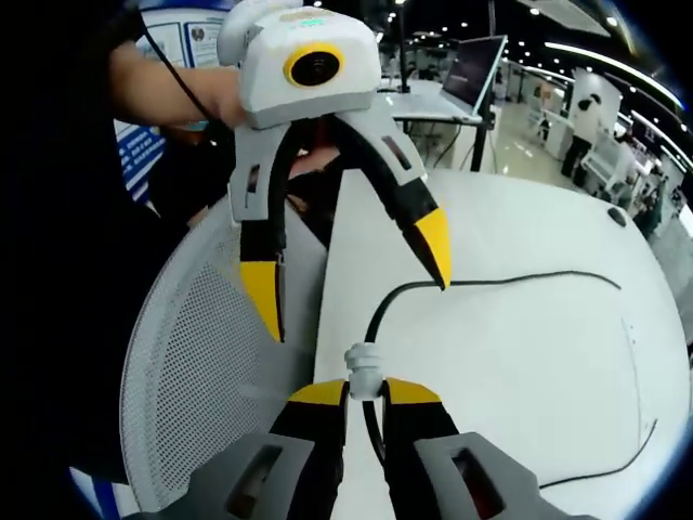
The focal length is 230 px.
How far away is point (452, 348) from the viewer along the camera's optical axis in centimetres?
24.7

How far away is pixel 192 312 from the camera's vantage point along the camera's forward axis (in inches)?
6.97

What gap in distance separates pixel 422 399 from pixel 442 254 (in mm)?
85

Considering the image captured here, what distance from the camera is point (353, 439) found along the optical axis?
0.191m

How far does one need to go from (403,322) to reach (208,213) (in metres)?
0.262

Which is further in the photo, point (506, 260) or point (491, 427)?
point (506, 260)

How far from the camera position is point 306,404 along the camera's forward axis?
76mm

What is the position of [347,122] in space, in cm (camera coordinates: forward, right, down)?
(11.5, -0.6, -8.6)

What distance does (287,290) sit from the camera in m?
0.284

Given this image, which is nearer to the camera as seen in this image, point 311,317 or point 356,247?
point 311,317

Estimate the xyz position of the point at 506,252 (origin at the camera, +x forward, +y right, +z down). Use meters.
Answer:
(0.331, 0.255, -0.027)

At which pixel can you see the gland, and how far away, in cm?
(364, 367), 11.5 cm

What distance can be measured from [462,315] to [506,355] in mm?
82

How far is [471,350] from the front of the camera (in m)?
0.242

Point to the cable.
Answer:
[488,283]

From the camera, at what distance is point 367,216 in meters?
0.408

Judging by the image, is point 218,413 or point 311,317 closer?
point 218,413

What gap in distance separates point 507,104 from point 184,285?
19.700 feet

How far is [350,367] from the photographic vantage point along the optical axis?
0.392 ft
